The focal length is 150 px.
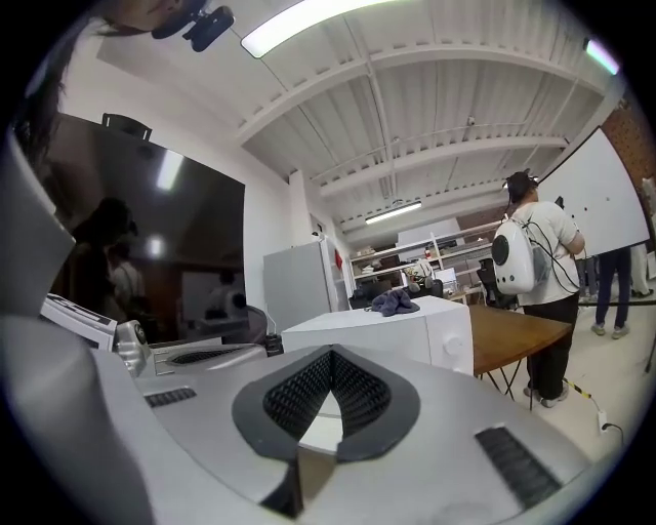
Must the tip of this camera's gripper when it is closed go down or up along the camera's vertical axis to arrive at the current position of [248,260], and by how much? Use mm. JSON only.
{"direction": "up", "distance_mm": 78}

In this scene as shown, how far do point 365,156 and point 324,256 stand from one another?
188.5 cm

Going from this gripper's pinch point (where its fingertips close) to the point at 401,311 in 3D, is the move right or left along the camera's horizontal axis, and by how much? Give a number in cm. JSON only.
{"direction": "right", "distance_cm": 18.0}

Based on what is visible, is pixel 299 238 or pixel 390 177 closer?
pixel 299 238

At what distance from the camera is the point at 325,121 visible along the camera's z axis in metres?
1.38

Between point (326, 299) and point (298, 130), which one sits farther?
point (298, 130)

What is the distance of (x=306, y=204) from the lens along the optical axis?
6.186 ft

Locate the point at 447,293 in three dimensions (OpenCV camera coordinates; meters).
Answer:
(1.485, 0.373, 1.650)

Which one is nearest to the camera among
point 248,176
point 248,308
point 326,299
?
point 248,308

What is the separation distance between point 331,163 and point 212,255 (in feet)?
7.11

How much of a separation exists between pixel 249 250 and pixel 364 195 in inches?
101.29

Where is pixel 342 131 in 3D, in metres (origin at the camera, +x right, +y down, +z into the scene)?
(0.162, -1.625, 1.542)

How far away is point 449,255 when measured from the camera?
2918 millimetres

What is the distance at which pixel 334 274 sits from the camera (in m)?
1.09

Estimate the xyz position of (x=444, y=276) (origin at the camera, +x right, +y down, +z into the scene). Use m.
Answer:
(1.997, 0.211, 2.318)

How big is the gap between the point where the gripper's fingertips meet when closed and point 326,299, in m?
0.93

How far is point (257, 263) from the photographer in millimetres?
1199

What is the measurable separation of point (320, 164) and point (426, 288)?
219.4 centimetres

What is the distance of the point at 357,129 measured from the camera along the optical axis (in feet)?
5.01

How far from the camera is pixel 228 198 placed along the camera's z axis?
1.927ft

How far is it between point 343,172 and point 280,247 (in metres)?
1.66

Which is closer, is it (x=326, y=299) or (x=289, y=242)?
(x=326, y=299)

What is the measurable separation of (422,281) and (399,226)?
94.52 inches

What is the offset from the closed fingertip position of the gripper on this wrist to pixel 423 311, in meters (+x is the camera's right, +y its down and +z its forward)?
(0.222, 0.054, 0.205)

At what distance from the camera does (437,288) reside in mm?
1591

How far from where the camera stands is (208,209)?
0.50 metres

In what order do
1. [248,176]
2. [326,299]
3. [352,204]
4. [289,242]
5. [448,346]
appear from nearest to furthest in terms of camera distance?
[448,346]
[326,299]
[248,176]
[289,242]
[352,204]
